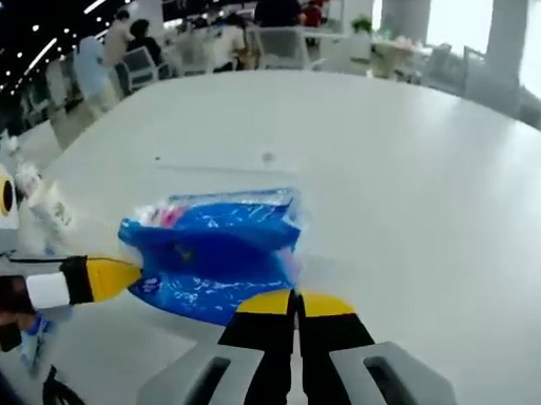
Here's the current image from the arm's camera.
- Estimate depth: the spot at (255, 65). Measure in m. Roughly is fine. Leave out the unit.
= 2.21
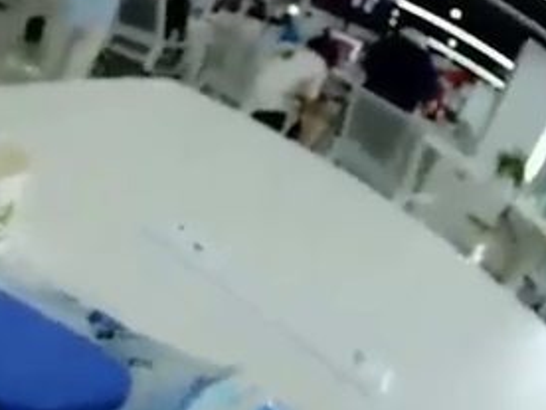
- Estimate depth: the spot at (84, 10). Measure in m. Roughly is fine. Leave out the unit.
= 2.13
